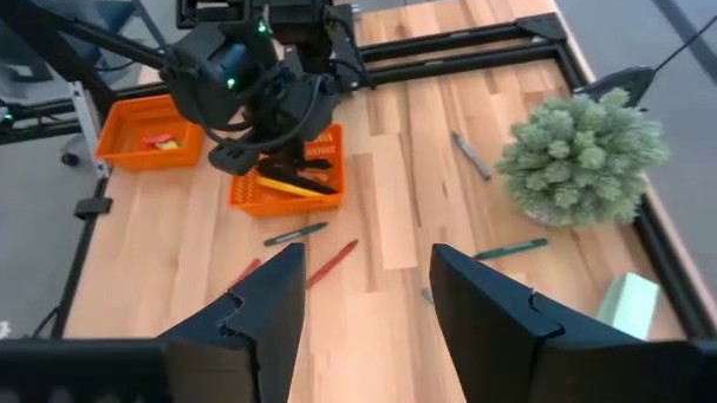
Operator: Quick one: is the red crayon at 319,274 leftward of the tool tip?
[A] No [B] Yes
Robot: B
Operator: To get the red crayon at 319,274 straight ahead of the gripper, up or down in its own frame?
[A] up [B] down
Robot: B
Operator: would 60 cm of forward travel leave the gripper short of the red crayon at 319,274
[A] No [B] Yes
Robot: A
